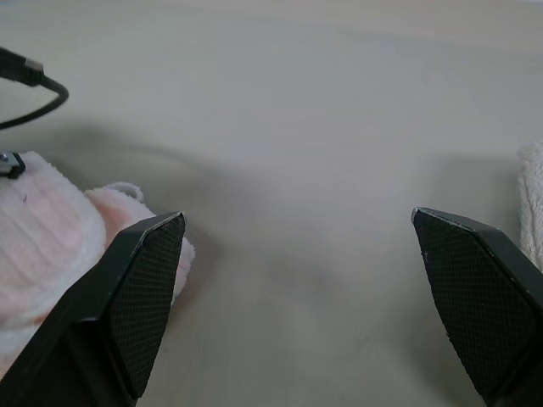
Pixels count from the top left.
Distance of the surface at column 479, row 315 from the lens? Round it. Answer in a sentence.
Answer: The surface at column 479, row 315 is at a depth of 0.07 metres.
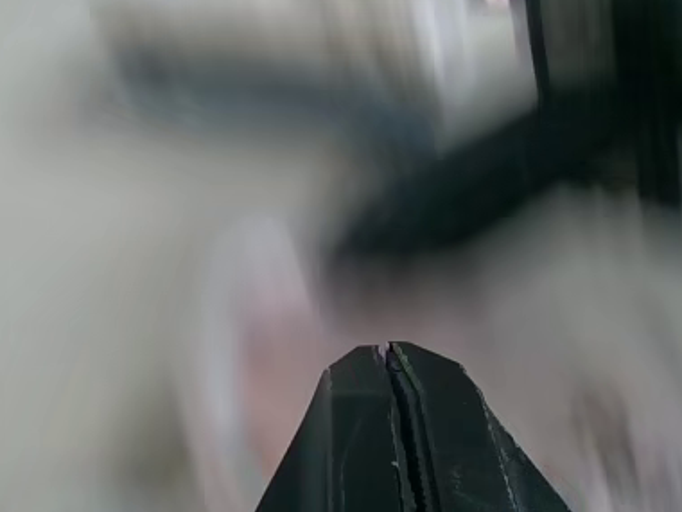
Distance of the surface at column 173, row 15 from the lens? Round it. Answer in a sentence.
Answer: The surface at column 173, row 15 is at a depth of 0.33 metres.
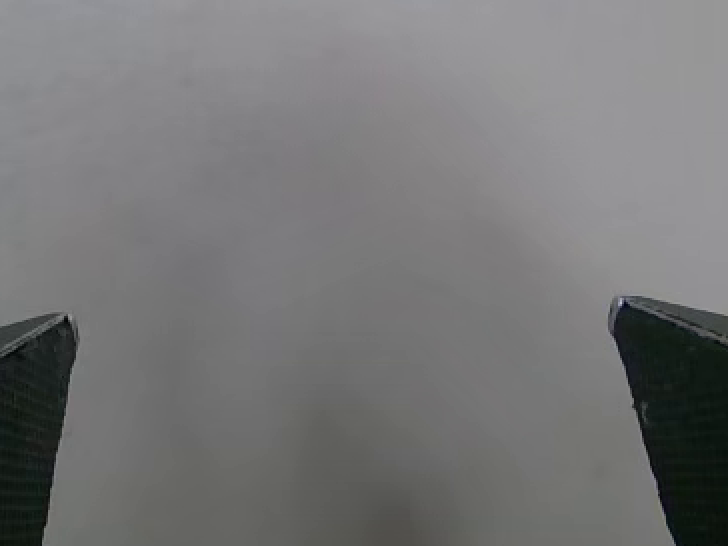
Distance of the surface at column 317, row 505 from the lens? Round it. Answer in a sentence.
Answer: The surface at column 317, row 505 is at a depth of 0.14 metres.
